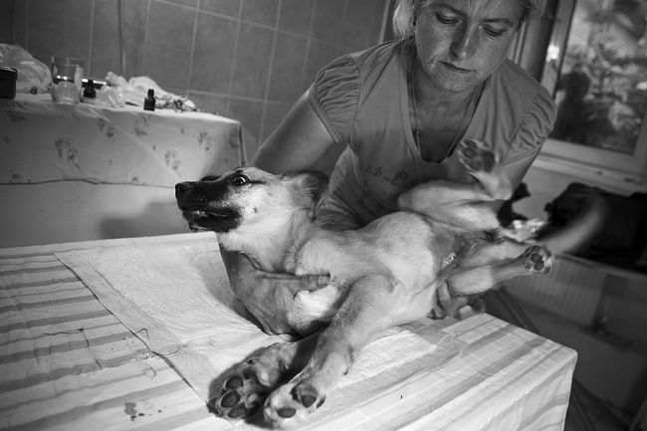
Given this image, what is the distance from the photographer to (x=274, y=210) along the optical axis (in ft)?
4.23

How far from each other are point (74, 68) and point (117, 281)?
5.42 feet

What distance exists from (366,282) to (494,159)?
0.43 meters

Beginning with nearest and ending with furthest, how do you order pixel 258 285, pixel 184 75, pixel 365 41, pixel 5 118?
pixel 258 285
pixel 5 118
pixel 184 75
pixel 365 41

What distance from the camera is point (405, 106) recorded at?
4.70 ft

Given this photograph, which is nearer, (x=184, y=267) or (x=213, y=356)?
(x=213, y=356)

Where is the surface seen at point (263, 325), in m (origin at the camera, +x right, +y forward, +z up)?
(-0.14, 1.17, -0.25)

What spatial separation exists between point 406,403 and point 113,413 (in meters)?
0.51

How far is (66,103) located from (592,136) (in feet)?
10.6

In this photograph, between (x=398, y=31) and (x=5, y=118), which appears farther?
(x=5, y=118)

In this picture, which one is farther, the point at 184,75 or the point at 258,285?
the point at 184,75

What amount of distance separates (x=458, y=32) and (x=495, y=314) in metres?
1.25

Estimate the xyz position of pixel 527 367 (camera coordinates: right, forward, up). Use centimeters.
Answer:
(48, 121, -36)

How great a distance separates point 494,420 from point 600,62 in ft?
10.6

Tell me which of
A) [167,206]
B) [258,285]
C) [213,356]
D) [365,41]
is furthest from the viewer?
[365,41]

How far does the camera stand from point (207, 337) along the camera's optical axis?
3.49 ft

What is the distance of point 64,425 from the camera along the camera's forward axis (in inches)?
29.5

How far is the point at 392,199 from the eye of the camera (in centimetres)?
157

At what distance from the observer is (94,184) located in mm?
2508

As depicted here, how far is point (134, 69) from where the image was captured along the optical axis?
3082mm

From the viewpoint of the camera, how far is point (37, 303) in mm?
1078

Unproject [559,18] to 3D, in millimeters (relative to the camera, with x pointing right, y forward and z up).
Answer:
(1629, 3535, 1358)

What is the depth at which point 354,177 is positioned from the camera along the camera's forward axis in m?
1.67
